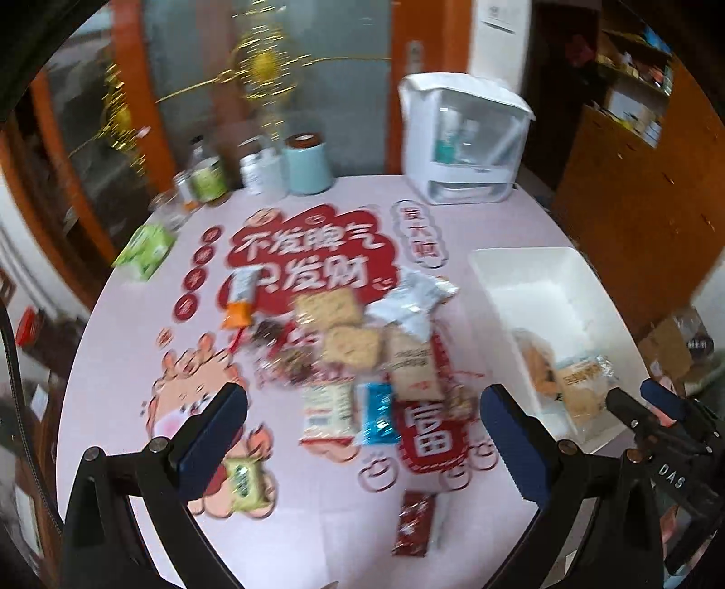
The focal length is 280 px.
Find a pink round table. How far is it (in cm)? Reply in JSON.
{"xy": [136, 363], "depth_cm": 35.8}
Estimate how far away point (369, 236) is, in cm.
53.2
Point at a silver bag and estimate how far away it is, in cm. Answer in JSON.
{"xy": [413, 299], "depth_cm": 36.4}
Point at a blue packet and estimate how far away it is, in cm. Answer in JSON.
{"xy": [379, 412], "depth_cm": 30.7}
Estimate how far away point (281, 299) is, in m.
0.44
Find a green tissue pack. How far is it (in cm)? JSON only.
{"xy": [147, 249], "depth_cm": 48.1}
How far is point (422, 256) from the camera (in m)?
0.50
